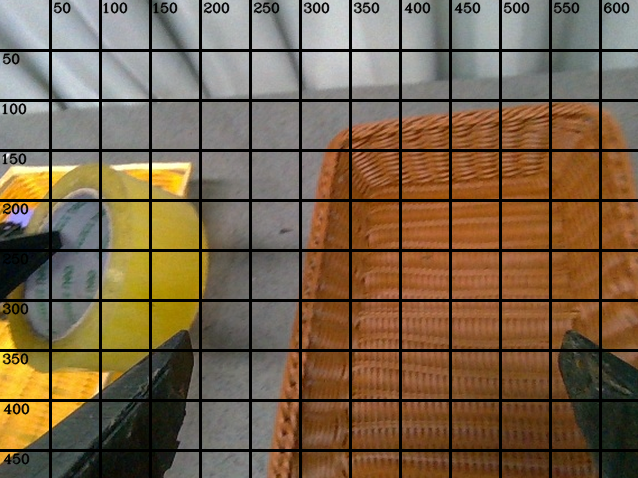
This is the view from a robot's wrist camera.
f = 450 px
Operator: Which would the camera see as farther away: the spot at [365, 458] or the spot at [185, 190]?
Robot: The spot at [185, 190] is further away.
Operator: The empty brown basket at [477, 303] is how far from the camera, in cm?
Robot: I'd estimate 35.8 cm.
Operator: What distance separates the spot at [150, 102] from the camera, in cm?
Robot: I'd say 65.8 cm.
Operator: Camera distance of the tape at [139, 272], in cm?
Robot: The tape at [139, 272] sits about 22.0 cm away.
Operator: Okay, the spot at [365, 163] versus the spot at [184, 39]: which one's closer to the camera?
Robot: The spot at [365, 163] is the nearer one.
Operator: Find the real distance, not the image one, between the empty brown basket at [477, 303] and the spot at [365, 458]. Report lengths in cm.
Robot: Best guess: 14.8 cm.
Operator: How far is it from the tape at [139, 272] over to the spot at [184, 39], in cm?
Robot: Estimated: 43.5 cm.
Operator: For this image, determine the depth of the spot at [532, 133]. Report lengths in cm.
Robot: It's about 38.7 cm away.
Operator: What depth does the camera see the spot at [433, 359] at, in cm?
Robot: 34.4 cm from the camera.
